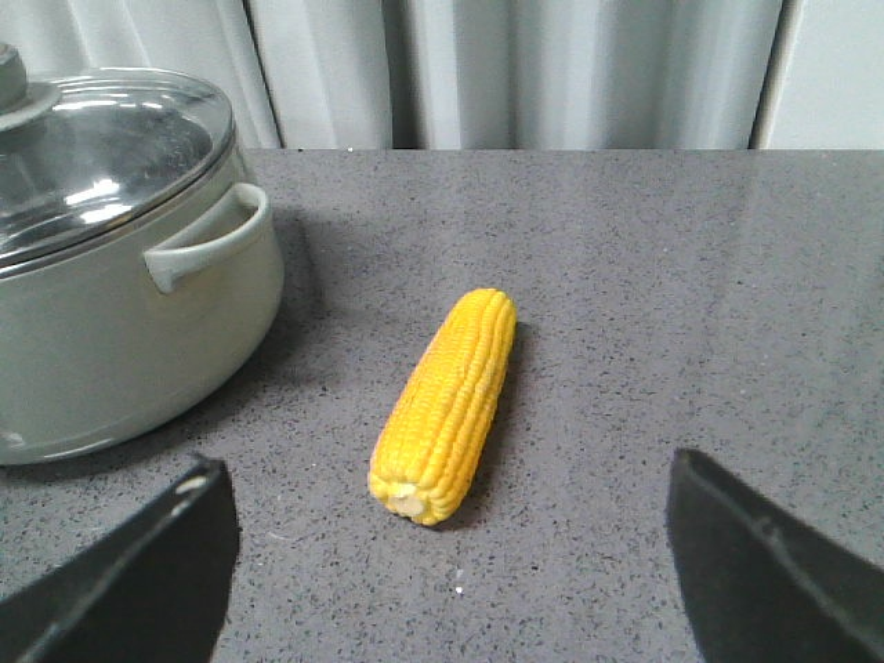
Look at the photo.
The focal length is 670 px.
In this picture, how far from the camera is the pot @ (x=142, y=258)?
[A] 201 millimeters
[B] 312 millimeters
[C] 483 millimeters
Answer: B
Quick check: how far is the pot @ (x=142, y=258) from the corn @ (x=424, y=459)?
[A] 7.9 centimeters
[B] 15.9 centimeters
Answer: B
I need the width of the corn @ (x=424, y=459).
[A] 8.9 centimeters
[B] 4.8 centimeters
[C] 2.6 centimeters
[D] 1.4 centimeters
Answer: B
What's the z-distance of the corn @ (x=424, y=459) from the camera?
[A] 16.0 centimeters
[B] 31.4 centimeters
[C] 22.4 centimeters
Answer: B
